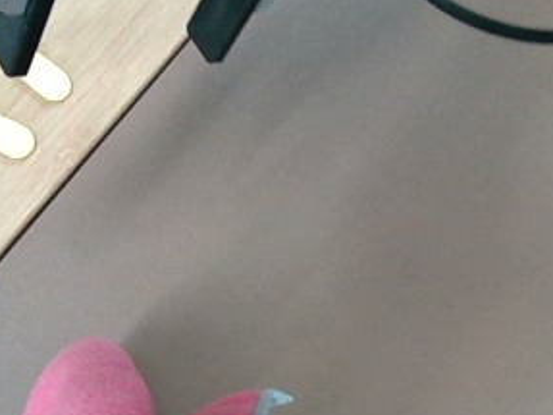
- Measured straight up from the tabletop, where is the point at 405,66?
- 0.000 metres.
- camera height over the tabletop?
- 0.527 metres.
